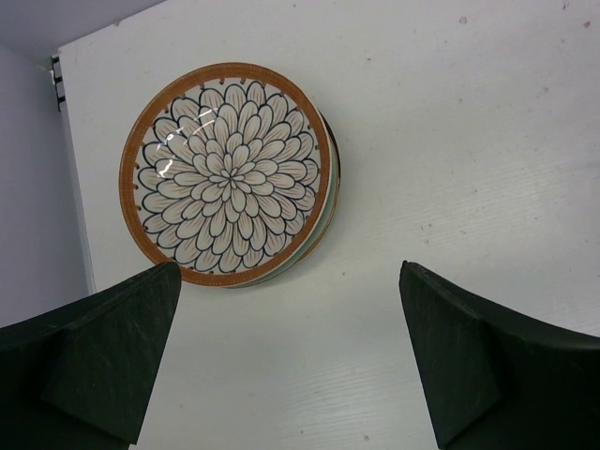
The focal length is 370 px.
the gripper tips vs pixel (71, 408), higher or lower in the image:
higher
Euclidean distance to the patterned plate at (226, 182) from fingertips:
0.214 meters
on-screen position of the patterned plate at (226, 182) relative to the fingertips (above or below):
above
